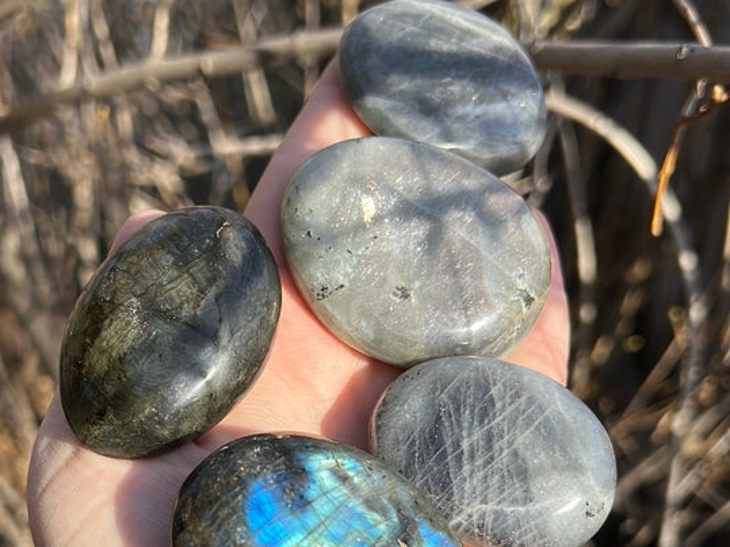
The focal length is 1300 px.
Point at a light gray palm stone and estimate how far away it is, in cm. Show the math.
Position in the image: (413, 251)
Edge pixels: (286, 197), (541, 305)
Span in the image = √((541 − 286)² + (305 − 197)²) = 277 px
Actual span ≈ 6.3 cm
Depth = focal length × actual span ÷ span in the image = 1300 × 6.3 ÷ 277 = 29.6 cm
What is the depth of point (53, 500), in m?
0.266
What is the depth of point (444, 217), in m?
0.298
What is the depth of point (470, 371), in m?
0.281
